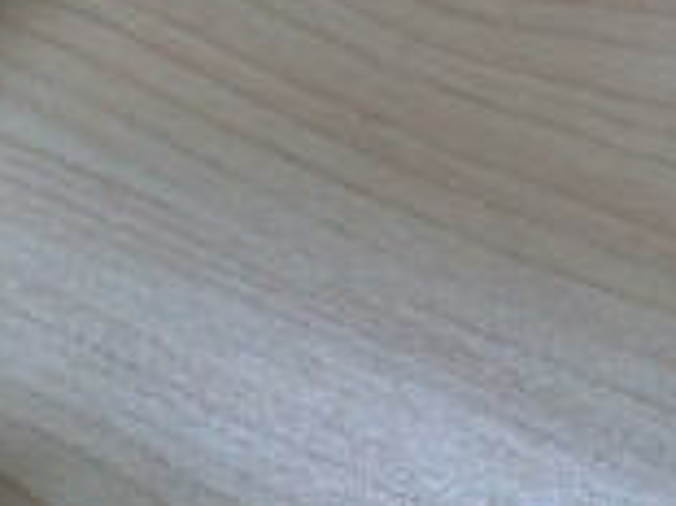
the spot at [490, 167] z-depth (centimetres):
11.7
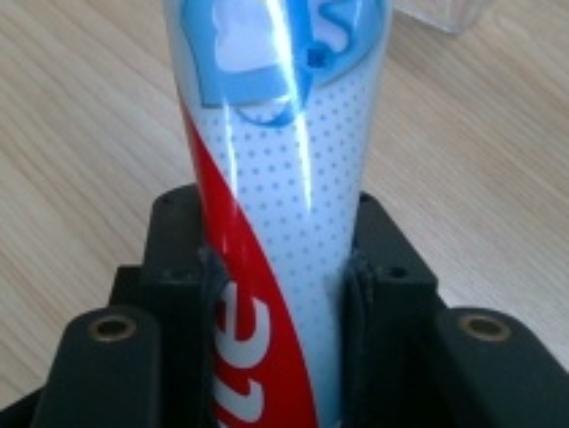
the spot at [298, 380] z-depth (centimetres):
7.9
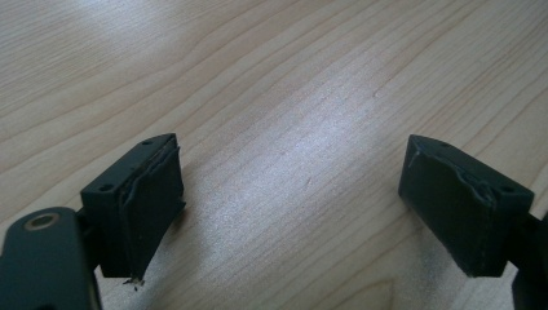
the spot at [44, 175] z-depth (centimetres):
10.4
